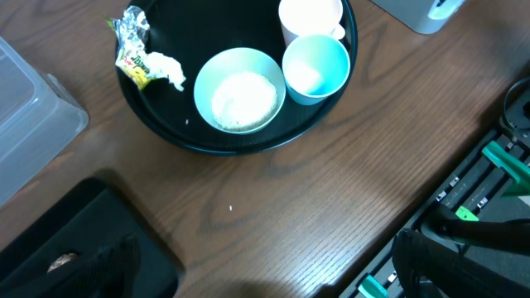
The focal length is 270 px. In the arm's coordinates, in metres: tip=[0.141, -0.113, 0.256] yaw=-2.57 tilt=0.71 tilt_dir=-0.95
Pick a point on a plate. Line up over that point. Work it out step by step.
Plate: at (199, 27)
Spot straight below the gripper: (273, 225)
Error right in the image: about -0.119 m
Error up in the image: about 0.300 m
Image right, in the arm's axes = (cos(yaw), sin(yaw)) = (cos(-2.57), sin(-2.57)) = (-0.841, -0.541)
Image up, in the arm's axes = (-sin(yaw), cos(yaw)) = (0.541, -0.841)
Move = error right * image right + error up * image up = -0.119 * (-0.841, -0.541) + 0.300 * (0.541, -0.841) = (0.262, -0.188) m
Target = tip + move = (0.141, -0.113) + (0.262, -0.188) = (0.403, -0.301) m
Distance to move = sqrt(0.262^2 + (-0.188)^2) = 0.322 m
Lined up to begin with (within 0.02 m)? 0.322 >= 0.02, so no
